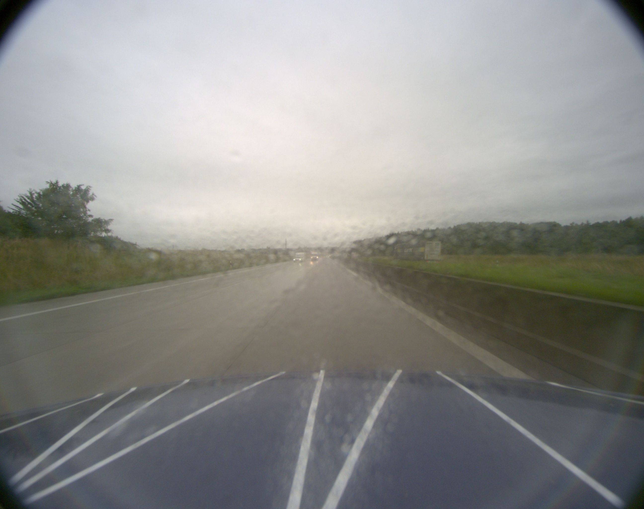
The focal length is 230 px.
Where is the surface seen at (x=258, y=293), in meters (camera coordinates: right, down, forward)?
(-2.89, 1.62, 10.03)

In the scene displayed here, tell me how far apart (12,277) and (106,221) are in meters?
28.6

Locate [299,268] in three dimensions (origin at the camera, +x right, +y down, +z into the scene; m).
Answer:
(-2.90, 1.38, 27.94)

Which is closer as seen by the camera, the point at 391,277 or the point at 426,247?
the point at 391,277

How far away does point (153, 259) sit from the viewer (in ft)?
76.0

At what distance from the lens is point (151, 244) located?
25.3 metres

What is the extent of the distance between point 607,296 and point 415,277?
421 centimetres

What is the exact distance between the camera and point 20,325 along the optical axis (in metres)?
6.21

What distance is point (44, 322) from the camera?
6361 mm

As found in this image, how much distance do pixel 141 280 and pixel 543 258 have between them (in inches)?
1737

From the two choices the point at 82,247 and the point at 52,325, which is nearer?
the point at 52,325

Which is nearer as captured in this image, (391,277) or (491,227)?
(391,277)

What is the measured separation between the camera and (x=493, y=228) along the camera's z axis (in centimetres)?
5377

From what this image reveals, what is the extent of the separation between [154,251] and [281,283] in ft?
64.9

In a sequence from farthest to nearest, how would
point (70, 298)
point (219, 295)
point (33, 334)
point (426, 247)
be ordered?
point (426, 247) → point (70, 298) → point (219, 295) → point (33, 334)

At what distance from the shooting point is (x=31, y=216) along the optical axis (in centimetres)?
2887

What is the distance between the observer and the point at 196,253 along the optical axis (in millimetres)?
31087

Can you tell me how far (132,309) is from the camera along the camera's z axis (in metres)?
7.66

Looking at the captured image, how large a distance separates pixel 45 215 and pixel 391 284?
43.0 metres

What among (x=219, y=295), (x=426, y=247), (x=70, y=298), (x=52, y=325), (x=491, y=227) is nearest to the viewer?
(x=52, y=325)

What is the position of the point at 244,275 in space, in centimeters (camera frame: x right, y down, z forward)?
(-689, 161, 1980)

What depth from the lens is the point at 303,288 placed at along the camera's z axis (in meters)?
11.0

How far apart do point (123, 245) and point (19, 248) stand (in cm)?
730
